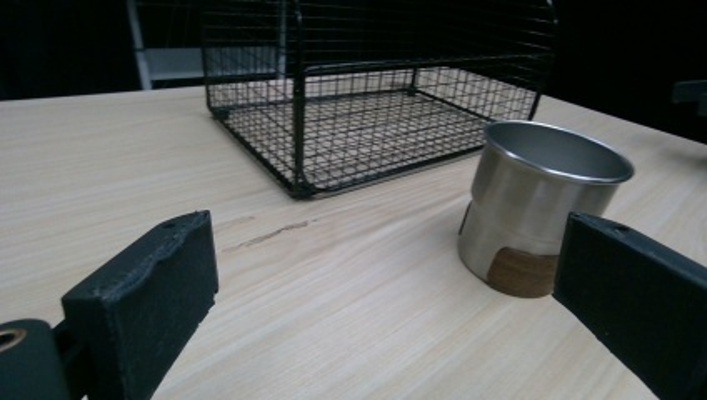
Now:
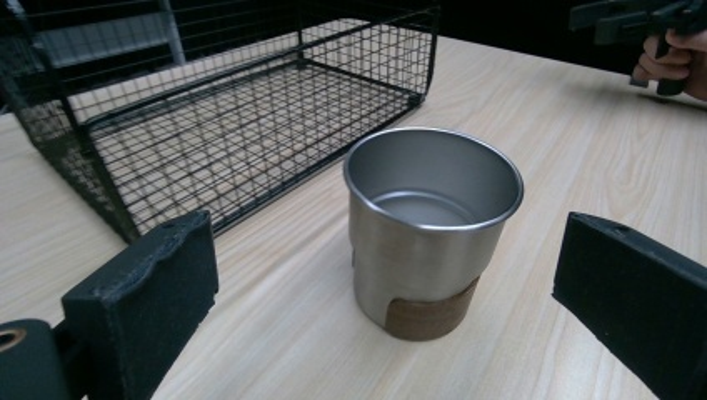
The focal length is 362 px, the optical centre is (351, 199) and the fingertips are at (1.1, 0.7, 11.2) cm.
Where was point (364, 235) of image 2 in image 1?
[493, 185]
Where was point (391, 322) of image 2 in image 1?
[493, 270]
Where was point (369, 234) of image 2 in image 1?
[499, 182]
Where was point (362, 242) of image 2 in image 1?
[489, 192]
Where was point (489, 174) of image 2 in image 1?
[597, 161]
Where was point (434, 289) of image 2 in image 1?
[541, 240]
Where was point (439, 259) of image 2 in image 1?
[552, 207]
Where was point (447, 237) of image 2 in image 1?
[564, 187]
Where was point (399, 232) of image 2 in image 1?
[527, 177]
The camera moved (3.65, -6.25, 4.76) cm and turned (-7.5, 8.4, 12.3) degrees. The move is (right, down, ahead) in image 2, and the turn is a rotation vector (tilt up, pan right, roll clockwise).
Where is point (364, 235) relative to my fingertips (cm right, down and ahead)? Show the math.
In image 1: (493, 185)
Lens distortion: small
Without the rotation = (493, 185) rotated by (7.5, -8.4, -12.3) degrees = (426, 115)
Disparity in y = 115 - 235 = -120 px
Pixels from centre = 115 - 199 = -84 px
Depth = (focal length · move down - pixels from centre · move ahead) / disparity = (362 · (-6.25) - (-84) · 4.76) / (-120) = (-2262.5 - (-399.84)) / (-120) = -1862.66 / (-120) = 15.5 cm
Right of the camera = (x - centre x) · depth / focal length = (364 - 351) · 15.5 / 362 = 0.6 cm
Down from the camera = (y - centre y) · depth / focal length = (235 - 199) · 15.5 / 362 = 1.5 cm
Offset = (right, down, depth) - fingertips = (0.6, 1.5, 15.5) - (1.1, 0.7, 11.2) = (-0.5, 0.8, 4.3) cm
If I closed now, would that point be between the fingertips? no
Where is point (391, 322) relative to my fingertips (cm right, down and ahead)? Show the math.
In image 1: (493, 270)
Lens distortion: small
Without the rotation = (493, 270) rotated by (7.5, -8.4, -12.3) degrees = (440, 196)
Disparity in y = 196 - 322 = -126 px
Pixels from centre = 196 - 199 = -3 px
Depth = (focal length · move down - pixels from centre · move ahead) / disparity = (362 · (-6.25) - (-3) · 4.76) / (-126) = (-2262.5 - (-14.28)) / (-126) = -2248.22 / (-126) = 17.8 cm
Right of the camera = (x - centre x) · depth / focal length = (391 - 351) · 17.8 / 362 = 2.0 cm
Down from the camera = (y - centre y) · depth / focal length = (322 - 199) · 17.8 / 362 = 6.0 cm
Offset = (right, down, depth) - fingertips = (2.0, 6.0, 17.8) - (1.1, 0.7, 11.2) = (0.9, 5.3, 6.6) cm
If I closed now, would that point be between the fingertips? no
